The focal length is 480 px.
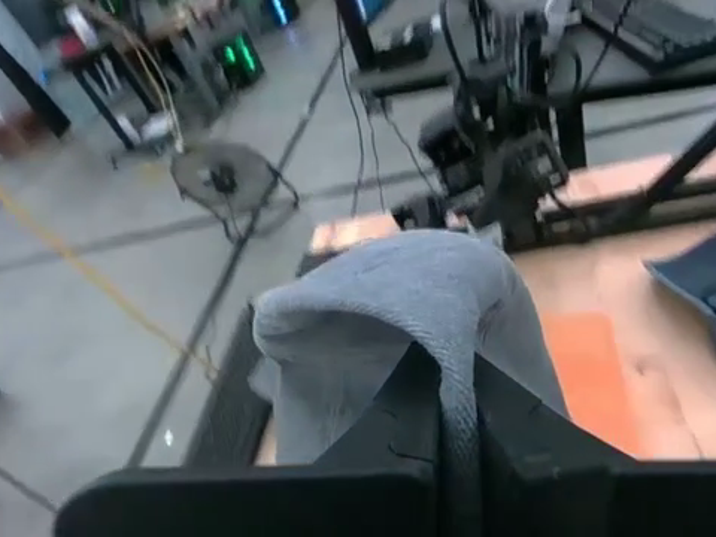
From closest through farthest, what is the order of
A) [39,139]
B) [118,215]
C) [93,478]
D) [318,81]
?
[93,478]
[118,215]
[318,81]
[39,139]

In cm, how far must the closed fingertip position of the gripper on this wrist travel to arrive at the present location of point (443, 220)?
42.4

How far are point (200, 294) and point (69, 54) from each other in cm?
284.6

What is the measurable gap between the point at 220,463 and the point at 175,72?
4857 mm

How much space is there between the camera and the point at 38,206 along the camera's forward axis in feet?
14.994

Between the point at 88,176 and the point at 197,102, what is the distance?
1.251 m

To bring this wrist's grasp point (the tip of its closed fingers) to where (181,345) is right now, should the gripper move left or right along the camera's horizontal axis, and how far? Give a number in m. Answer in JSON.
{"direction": "left", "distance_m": 0.842}

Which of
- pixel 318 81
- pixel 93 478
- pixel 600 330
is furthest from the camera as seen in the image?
pixel 318 81

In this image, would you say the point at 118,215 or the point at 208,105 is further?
the point at 208,105

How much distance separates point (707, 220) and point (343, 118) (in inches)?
129.86

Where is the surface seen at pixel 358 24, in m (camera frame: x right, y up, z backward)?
(0.002, 0.491, -0.974)

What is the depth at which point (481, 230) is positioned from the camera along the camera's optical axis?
0.498m

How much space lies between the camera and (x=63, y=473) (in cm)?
197.0

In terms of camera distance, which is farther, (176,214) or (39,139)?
(39,139)

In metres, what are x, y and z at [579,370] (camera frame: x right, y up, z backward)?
(0.254, -0.117, -0.537)

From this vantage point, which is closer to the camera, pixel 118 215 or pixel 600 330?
pixel 600 330

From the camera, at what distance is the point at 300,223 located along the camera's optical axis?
276.3 cm

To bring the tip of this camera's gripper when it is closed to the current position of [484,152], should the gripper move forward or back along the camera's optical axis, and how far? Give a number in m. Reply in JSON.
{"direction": "forward", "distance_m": 0.388}

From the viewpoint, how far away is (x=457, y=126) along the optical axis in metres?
0.486

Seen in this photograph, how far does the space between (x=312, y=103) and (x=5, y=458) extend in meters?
3.227

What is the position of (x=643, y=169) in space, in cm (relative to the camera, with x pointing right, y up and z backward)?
(45.4, 15.8, -73.8)

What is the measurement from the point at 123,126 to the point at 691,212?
4.924m

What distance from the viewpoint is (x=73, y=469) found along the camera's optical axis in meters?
1.963

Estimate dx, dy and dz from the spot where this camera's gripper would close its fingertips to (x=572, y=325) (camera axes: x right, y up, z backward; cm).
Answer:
(23.9, -4.9, -45.2)

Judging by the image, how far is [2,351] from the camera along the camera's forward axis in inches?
112.50

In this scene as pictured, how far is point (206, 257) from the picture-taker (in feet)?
9.344

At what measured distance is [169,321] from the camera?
2.496 metres
